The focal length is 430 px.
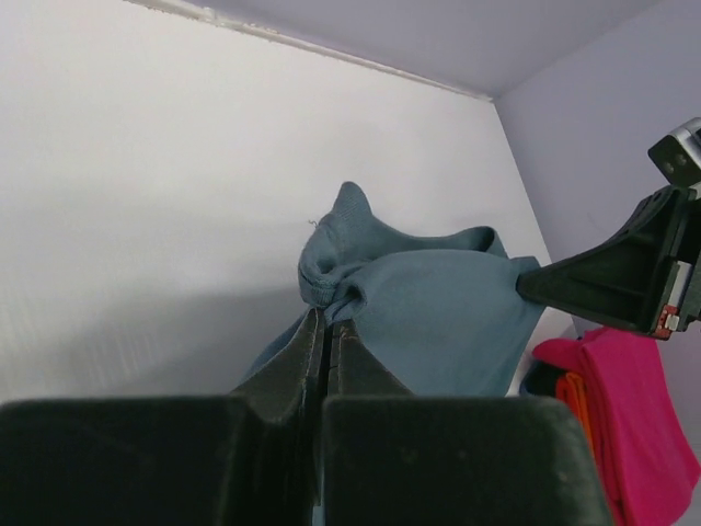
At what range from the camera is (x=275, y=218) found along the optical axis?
32.3cm

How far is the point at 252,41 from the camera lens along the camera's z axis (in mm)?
361

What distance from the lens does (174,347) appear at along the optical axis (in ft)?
0.802

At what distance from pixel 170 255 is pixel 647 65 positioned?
2.348ft

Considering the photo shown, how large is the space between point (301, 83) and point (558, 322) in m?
0.519

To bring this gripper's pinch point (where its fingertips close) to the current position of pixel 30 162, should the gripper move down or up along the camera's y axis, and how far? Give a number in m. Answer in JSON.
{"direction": "up", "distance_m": 0.073}

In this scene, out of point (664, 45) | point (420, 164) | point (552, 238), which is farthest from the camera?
point (552, 238)

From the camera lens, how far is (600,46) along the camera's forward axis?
25.85 inches

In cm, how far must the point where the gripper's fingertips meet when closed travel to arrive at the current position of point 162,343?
13.8

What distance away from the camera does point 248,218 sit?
0.306 meters

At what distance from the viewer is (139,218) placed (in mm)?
251

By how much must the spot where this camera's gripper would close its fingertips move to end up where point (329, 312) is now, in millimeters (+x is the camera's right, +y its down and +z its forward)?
(-1, -4, -12)

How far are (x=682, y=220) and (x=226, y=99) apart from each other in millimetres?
329

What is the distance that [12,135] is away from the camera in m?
0.217

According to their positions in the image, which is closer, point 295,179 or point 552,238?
point 295,179

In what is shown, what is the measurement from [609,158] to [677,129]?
16.16 inches

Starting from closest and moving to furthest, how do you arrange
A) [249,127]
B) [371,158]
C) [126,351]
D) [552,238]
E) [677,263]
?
1. [126,351]
2. [677,263]
3. [249,127]
4. [371,158]
5. [552,238]

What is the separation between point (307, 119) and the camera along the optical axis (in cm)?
38.1

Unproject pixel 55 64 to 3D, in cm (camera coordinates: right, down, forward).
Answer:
(-17.0, -11.7, 24.2)

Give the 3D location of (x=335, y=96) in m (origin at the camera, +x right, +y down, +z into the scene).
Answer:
(-0.017, -0.169, 0.422)

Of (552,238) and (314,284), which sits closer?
(314,284)

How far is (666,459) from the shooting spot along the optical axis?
530 mm

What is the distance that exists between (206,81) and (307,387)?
298mm

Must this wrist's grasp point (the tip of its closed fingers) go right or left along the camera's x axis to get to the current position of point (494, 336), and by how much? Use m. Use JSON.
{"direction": "right", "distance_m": 0.099}

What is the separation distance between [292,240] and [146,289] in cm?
11.8

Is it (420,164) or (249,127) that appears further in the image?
(420,164)

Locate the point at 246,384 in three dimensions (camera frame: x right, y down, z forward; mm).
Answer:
(-22, 24, 88)
